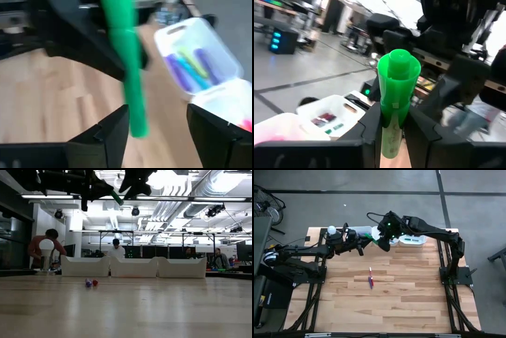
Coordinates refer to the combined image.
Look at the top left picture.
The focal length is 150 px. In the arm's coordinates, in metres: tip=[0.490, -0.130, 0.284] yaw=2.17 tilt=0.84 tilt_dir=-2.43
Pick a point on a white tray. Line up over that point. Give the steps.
White tray: at (199, 60)
Spot straight below the gripper: (164, 146)
Offset right in the picture: about 0.111 m
Offset up in the picture: about 0.222 m
Picture right, in the arm's axes = (cos(yaw), sin(yaw)) = (cos(2.17), sin(2.17)) = (-0.564, 0.826)
Picture up, in the arm's axes = (-sin(yaw), cos(yaw)) = (-0.826, -0.564)
Move = offset right * picture right + offset up * picture up = 0.111 * (-0.564, 0.826) + 0.222 * (-0.826, -0.564) = (-0.246, -0.034) m
Goal = tip + move = (0.490, -0.130) + (-0.246, -0.034) = (0.244, -0.164) m
Distance to move = sqrt((-0.246)^2 + (-0.034)^2) = 0.248 m
Lined up already (within 0.02 m)? 0.248 >= 0.02, so no
